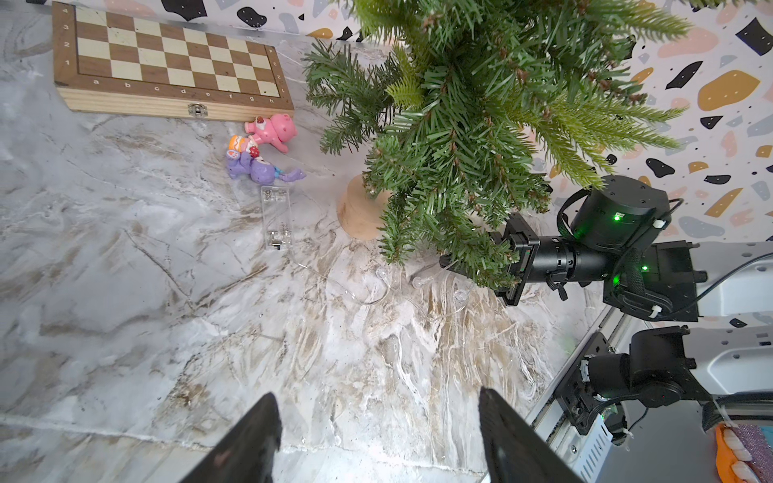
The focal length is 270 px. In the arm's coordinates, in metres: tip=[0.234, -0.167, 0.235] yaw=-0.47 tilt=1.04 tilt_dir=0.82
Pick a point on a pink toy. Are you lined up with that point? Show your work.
Pink toy: pixel (274, 132)
Going straight down, the gripper lands at: (288, 410)
Error right in the picture ≈ -0.073 m
Error up in the picture ≈ 0.315 m
Picture right, in the arm's axes = (cos(yaw), sin(yaw)) = (cos(-0.47), sin(-0.47)) = (0.892, -0.453)
Picture up, in the arm's axes = (-sin(yaw), cos(yaw)) = (0.453, 0.892)
Move = error right × picture right + error up × picture up = -0.073 × (0.892, -0.453) + 0.315 × (0.453, 0.892) = (0.078, 0.314) m
Target = tip + move = (0.234, -0.167) + (0.078, 0.314) = (0.312, 0.147) m
Length of the move = √(0.078² + 0.314²) = 0.324 m
Lined up (within 0.02 m)? 0.324 ≥ 0.02, so no
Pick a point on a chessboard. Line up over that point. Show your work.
Chessboard: pixel (167, 58)
Going straight down, the gripper lands at: (288, 410)
Error right in the picture ≈ -0.206 m
Error up in the picture ≈ 0.357 m
Picture right, in the arm's axes = (cos(yaw), sin(yaw)) = (cos(-0.47), sin(-0.47)) = (0.892, -0.453)
Picture up, in the arm's axes = (-sin(yaw), cos(yaw)) = (0.453, 0.892)
Move = error right × picture right + error up × picture up = -0.206 × (0.892, -0.453) + 0.357 × (0.453, 0.892) = (-0.022, 0.412) m
Target = tip + move = (0.234, -0.167) + (-0.022, 0.412) = (0.212, 0.245) m
Length of the move = √((-0.022)² + 0.412²) = 0.413 m
Lined up before moving (within 0.02 m)? 0.413 ≥ 0.02, so no
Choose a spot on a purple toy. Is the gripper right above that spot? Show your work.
Purple toy: pixel (259, 167)
Going straight down, the gripper lands at: (288, 410)
Error right in the picture ≈ -0.079 m
Error up in the picture ≈ 0.246 m
Picture right, in the arm's axes = (cos(yaw), sin(yaw)) = (cos(-0.47), sin(-0.47)) = (0.892, -0.453)
Picture up, in the arm's axes = (-sin(yaw), cos(yaw)) = (0.453, 0.892)
Move = error right × picture right + error up × picture up = -0.079 × (0.892, -0.453) + 0.246 × (0.453, 0.892) = (0.041, 0.255) m
Target = tip + move = (0.234, -0.167) + (0.041, 0.255) = (0.275, 0.088) m
Length of the move = √(0.041² + 0.255²) = 0.258 m
Lined up (within 0.02 m)? 0.258 ≥ 0.02, so no
